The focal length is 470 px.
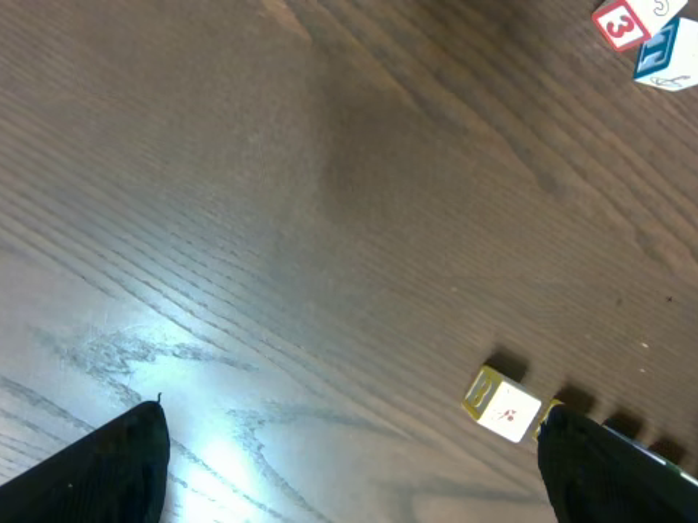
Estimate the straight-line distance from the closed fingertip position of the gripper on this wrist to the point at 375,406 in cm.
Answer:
21.1

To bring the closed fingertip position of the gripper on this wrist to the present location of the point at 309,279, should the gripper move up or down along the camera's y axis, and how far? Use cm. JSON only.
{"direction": "up", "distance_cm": 2.3}

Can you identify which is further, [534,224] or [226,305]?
[534,224]

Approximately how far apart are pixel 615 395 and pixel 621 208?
12.8 centimetres

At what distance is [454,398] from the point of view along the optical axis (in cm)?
30.4

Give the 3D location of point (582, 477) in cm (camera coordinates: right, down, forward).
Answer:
(3.9, 3.6, 7.8)

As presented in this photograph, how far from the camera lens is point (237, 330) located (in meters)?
0.280

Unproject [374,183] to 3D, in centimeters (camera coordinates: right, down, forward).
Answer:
(1.5, -4.6, 28.1)

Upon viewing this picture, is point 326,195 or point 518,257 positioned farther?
point 518,257

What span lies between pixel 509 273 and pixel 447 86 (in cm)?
12.2

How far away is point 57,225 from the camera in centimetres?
26.0

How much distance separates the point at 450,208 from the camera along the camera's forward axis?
0.949 ft

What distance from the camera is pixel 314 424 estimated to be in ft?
0.963

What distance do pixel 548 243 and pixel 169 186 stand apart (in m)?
0.234

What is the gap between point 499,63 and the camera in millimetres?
283

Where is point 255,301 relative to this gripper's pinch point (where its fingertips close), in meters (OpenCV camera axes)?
(-0.055, -0.010, 0.184)

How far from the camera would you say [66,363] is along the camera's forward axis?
26.9 centimetres

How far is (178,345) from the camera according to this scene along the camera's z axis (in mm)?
276

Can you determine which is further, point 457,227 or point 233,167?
point 457,227

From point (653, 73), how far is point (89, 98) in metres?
0.326

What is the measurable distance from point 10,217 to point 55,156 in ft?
0.136

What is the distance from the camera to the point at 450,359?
301 millimetres

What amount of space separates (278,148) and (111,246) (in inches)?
4.27

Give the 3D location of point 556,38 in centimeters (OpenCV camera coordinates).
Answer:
(12.7, -13.7, 28.6)

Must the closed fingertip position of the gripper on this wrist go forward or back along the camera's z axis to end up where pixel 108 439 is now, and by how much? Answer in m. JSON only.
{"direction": "back", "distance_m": 0.019}
